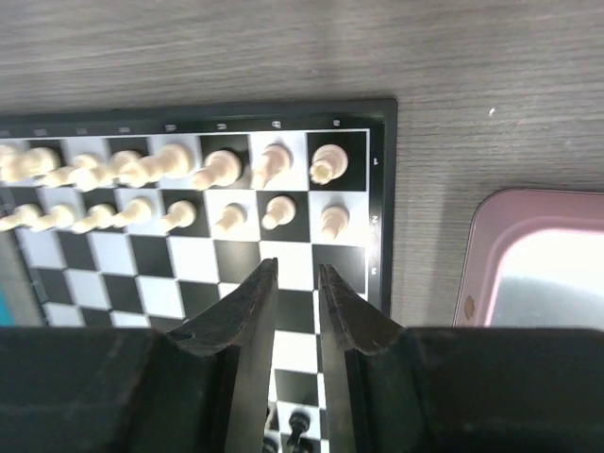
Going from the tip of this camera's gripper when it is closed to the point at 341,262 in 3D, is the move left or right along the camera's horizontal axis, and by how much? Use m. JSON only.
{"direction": "right", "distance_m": 0.025}

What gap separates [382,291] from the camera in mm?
215

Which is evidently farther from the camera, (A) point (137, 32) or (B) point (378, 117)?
(A) point (137, 32)

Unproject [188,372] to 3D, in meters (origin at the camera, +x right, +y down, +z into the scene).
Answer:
(-0.015, 0.019, 0.047)

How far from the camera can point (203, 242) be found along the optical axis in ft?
0.761

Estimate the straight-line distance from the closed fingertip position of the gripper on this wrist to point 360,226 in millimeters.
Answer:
67

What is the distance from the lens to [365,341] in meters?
0.070

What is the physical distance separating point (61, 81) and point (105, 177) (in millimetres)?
90

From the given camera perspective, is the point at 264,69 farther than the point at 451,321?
No

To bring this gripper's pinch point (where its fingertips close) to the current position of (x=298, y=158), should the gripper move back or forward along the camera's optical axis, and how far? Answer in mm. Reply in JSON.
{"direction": "forward", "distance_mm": 48}

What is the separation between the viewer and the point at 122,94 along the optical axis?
0.746ft

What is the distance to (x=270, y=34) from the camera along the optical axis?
7.65 inches

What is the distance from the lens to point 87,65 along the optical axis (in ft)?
0.741

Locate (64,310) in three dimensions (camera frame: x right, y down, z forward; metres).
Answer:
(-0.189, 0.067, 0.290)

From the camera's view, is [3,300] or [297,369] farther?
[3,300]

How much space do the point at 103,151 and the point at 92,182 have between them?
1.78 inches

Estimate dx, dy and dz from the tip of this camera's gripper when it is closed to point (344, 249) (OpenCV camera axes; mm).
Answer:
(26, -5, 62)

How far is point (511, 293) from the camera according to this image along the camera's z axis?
15.8 centimetres

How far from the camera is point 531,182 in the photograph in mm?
190

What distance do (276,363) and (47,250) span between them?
0.188 metres

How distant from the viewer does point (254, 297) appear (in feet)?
0.333

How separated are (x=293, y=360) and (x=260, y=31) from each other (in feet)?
0.663

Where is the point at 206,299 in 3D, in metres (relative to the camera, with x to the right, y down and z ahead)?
(-0.065, 0.049, 0.249)

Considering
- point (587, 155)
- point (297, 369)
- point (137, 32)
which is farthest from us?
point (297, 369)

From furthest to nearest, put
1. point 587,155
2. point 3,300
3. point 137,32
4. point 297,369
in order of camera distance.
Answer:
1. point 3,300
2. point 297,369
3. point 137,32
4. point 587,155

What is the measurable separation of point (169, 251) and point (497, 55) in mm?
216

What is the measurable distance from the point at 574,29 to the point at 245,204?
0.588ft
